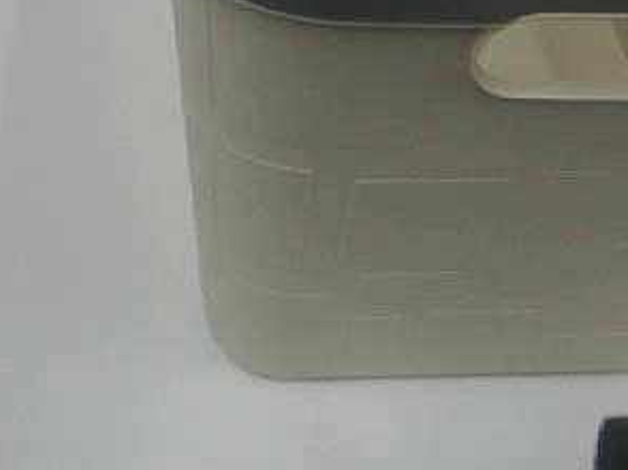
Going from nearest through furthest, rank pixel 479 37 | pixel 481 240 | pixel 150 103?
1. pixel 479 37
2. pixel 481 240
3. pixel 150 103

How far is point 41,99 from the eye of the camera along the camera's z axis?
1.615 feet

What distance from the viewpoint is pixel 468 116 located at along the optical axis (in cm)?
27.1

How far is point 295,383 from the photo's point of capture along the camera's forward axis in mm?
406

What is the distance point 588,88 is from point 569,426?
7.07 inches

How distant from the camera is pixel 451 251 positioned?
323 millimetres

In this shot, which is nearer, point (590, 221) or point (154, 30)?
point (590, 221)

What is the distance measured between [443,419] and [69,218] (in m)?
0.177

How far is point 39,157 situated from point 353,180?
0.742 feet

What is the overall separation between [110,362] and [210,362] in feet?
0.127

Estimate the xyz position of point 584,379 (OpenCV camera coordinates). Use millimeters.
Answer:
(104, 55, 417)

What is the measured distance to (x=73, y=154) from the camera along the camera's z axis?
1.553ft

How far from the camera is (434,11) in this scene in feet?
0.776

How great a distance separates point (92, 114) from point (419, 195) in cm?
23.7

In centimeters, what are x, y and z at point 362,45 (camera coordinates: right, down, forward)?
(1.1, -4.4, 24.6)

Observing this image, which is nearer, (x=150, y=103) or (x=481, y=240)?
(x=481, y=240)

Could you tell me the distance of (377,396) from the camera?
406mm

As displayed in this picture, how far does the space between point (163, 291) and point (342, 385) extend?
0.086 metres

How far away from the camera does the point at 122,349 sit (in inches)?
16.40

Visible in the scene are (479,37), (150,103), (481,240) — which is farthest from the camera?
(150,103)

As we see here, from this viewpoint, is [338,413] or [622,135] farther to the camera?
[338,413]

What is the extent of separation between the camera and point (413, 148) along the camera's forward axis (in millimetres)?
280

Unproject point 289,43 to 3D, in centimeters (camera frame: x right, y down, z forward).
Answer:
(-0.6, -4.4, 24.6)
